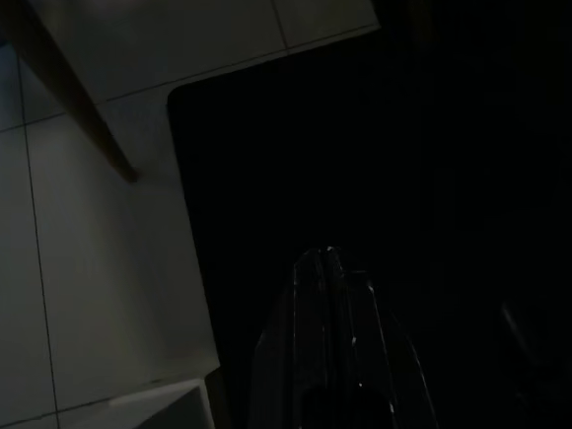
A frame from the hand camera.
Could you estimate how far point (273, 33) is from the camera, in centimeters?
I'd say 82.5 centimeters.
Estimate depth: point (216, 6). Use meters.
Roughly 0.851 meters.
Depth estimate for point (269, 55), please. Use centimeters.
Close to 81.7 centimeters.
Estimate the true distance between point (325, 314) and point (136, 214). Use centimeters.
Somewhere around 76.9 centimeters.
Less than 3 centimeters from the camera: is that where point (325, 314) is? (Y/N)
N
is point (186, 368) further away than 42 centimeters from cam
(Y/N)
Y
